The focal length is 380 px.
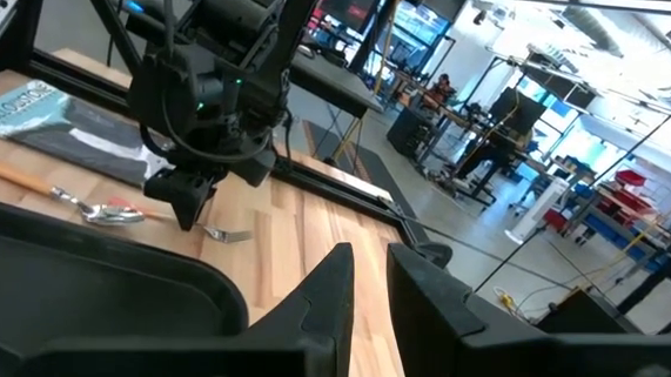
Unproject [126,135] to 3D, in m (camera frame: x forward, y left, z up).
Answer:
(0.576, 0.317, 0.080)

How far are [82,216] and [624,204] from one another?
6.001 m

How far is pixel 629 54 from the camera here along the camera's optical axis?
14.719 ft

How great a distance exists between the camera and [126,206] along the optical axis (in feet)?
1.495

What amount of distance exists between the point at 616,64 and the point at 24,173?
6184mm

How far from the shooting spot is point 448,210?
13.848 ft

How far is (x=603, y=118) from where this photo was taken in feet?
16.330

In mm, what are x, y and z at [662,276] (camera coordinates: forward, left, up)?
(2686, -2360, -636)

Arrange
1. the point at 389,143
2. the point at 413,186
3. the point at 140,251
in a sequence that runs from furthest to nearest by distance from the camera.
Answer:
the point at 389,143 → the point at 413,186 → the point at 140,251

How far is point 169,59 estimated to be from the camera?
309 millimetres

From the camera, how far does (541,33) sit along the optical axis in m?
5.094

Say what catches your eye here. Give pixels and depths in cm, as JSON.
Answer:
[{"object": "tray", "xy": [94, 289], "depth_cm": 34.2}]

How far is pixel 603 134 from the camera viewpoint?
5045 mm

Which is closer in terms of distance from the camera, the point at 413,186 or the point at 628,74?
the point at 413,186

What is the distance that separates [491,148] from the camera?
440.5 centimetres

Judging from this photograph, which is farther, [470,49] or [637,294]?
[470,49]

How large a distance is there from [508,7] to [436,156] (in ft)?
7.564

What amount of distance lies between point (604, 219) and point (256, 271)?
5.795 meters
